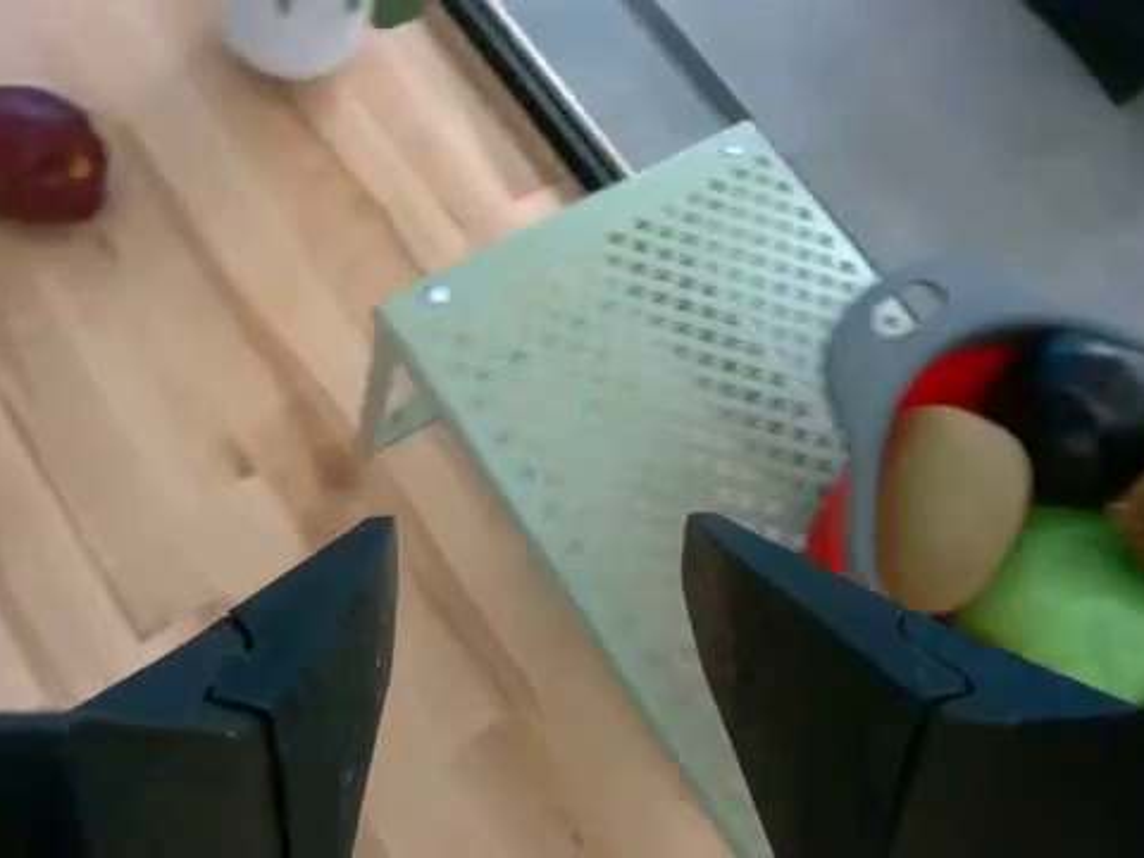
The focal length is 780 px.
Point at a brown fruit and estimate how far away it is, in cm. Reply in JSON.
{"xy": [8, 144], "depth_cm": 37.0}
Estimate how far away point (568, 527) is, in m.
0.284
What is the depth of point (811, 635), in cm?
7.3
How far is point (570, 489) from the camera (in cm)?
28.9
